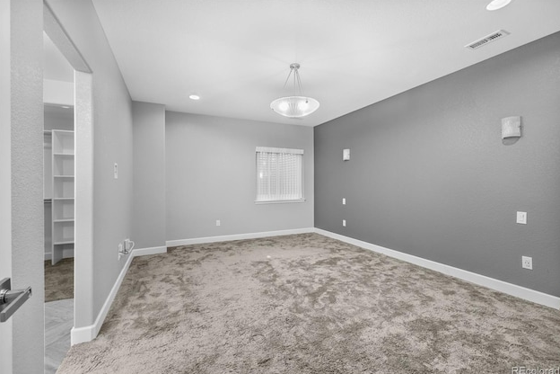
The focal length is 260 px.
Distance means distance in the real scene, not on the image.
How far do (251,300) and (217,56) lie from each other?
8.79ft

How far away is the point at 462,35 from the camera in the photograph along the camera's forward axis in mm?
2460

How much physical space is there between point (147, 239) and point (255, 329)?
3144 mm

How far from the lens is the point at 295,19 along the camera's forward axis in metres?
2.23

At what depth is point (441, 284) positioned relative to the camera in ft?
9.95

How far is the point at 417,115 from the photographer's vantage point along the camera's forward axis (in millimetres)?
3770

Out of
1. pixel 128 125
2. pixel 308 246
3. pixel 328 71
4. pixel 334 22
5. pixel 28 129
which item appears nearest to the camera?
pixel 28 129

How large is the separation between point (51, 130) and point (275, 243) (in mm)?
4134

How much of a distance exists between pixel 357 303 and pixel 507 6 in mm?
2887

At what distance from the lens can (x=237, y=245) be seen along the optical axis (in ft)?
16.2

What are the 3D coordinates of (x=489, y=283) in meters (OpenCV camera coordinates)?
(2.42, 1.12, 2.92)

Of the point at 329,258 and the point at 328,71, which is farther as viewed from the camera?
the point at 329,258

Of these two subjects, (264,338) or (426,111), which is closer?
(264,338)

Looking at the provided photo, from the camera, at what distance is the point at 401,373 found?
5.30ft

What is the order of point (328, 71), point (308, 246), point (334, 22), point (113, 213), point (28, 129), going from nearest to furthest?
point (28, 129), point (334, 22), point (113, 213), point (328, 71), point (308, 246)

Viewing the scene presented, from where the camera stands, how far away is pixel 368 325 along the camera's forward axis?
2158mm

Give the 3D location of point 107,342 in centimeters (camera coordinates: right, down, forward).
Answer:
(-132, 119, 197)

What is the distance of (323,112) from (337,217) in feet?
7.19

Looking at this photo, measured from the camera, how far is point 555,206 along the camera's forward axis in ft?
8.04

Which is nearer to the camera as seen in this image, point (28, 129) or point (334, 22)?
point (28, 129)

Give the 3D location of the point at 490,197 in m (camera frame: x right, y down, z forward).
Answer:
(2.43, 0.12, 2.93)

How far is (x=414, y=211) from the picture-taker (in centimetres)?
384

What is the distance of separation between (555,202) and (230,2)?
11.5 ft
